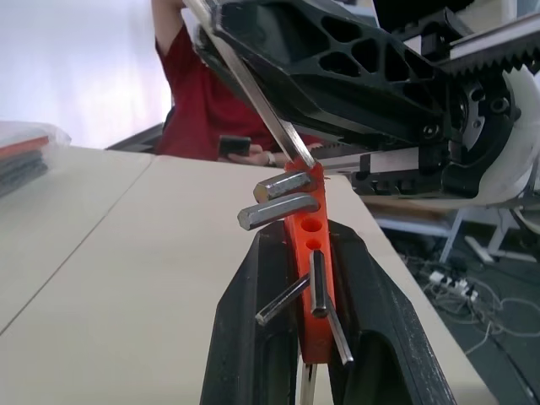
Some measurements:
What depth does the camera see the spot at (x=360, y=290) at in millimetres? Roughly is fine. Just the number.
Answer: 64
If you measured straight from the spot at (x=286, y=94) to the spot at (x=327, y=349) with a ruler, what would you get in millimetres? Roughly is fine. Just the number.
Answer: 52
What's the spatial distance between the spot at (x=428, y=151) and the spot at (x=329, y=274) in millimetres? Roughly is fine. Just the number.
Answer: 52
